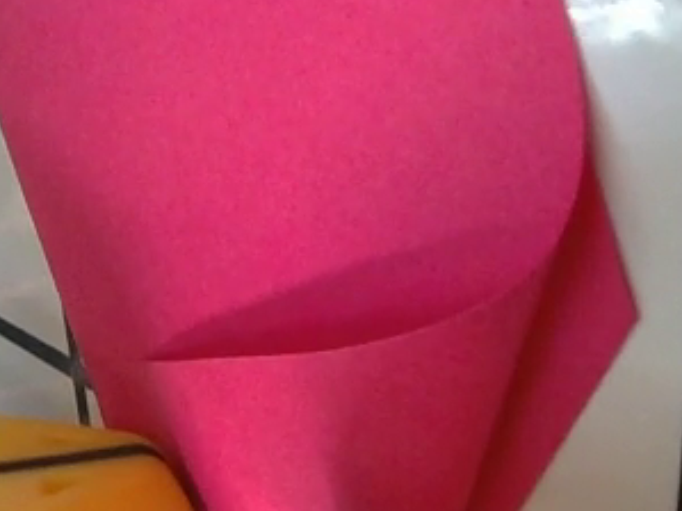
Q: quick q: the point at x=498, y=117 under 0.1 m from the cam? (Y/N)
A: Y.
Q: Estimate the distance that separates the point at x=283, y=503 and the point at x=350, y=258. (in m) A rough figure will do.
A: Roughly 0.03 m.
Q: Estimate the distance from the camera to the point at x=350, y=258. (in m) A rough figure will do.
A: Roughly 0.09 m.
